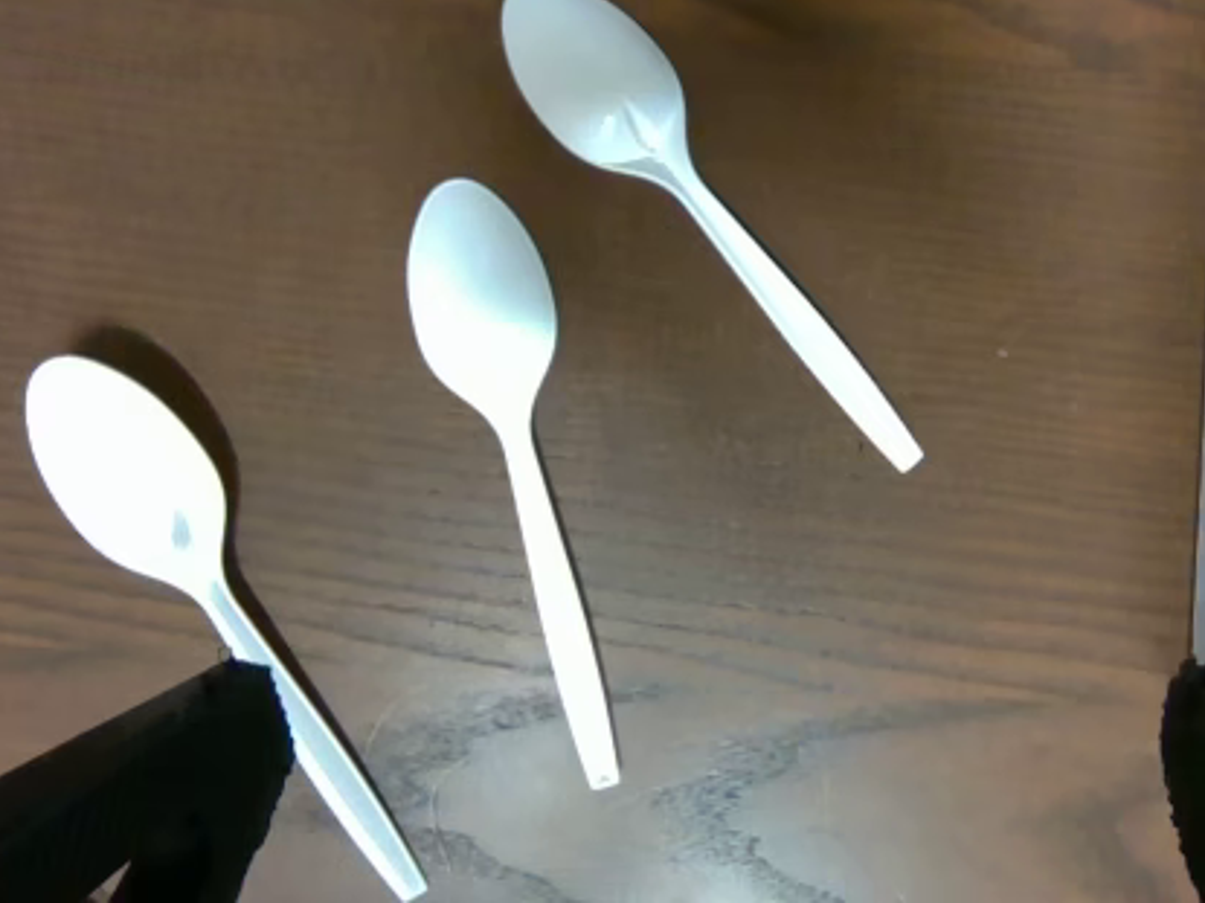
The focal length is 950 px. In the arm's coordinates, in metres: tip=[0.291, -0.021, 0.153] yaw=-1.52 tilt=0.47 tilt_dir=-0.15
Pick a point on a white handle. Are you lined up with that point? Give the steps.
White handle: pixel (547, 558)
Where the gripper would land: (648, 510)
Error right in the picture ~ -0.028 m
Error up in the picture ~ -0.014 m
Picture right, in the arm's axes = (cos(yaw), sin(yaw)) = (cos(-1.52), sin(-1.52)) = (0.051, -0.999)
Picture up, in the arm's axes = (-sin(yaw), cos(yaw)) = (0.999, 0.051)
Move = error right * picture right + error up * picture up = -0.028 * (0.051, -0.999) + (-0.014) * (0.999, 0.051) = (-0.015, 0.027) m
Goal = tip + move = (0.291, -0.021) + (-0.015, 0.027) = (0.276, 0.006) m
Distance to move = sqrt((-0.015)**2 + 0.027**2) = 0.031 m
Lined up (within 0.02 m)? 0.031 >= 0.02, so no
